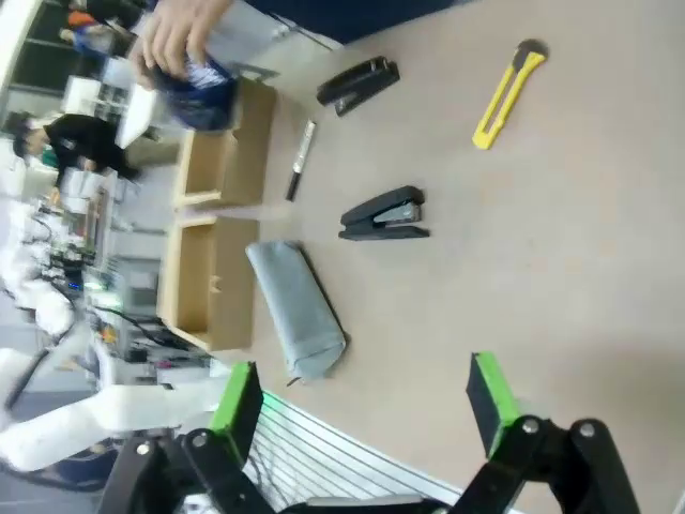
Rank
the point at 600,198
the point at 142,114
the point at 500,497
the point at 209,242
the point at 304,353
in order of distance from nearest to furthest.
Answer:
1. the point at 500,497
2. the point at 600,198
3. the point at 304,353
4. the point at 209,242
5. the point at 142,114

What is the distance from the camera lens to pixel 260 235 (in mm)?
690

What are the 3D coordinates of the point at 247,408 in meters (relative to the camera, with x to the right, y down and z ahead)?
(-0.034, 0.052, 0.129)

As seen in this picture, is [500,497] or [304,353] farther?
[304,353]

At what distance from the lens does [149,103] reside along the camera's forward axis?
149.4 cm

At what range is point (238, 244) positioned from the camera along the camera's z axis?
26.20 inches

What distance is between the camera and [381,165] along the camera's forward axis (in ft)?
1.62

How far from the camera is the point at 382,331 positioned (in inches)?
18.72

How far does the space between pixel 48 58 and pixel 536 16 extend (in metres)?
6.10

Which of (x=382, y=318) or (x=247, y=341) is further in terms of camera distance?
(x=247, y=341)

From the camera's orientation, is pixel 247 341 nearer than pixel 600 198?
No

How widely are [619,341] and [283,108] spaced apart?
644 mm

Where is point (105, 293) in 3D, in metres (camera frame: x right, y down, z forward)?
(-1.456, 0.180, 2.047)

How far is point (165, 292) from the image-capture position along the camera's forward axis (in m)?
0.87

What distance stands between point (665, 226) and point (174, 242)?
2.886 ft

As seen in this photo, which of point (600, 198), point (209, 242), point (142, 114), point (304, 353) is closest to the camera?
point (600, 198)

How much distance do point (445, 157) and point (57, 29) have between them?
6119 millimetres

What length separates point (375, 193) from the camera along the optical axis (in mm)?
497

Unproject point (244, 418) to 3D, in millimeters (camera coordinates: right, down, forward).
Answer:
(-35, 54, 125)

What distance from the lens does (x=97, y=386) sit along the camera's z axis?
2.25 metres

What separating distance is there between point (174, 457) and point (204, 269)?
0.75 metres

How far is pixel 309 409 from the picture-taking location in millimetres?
567

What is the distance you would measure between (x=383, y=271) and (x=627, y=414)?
1.072ft
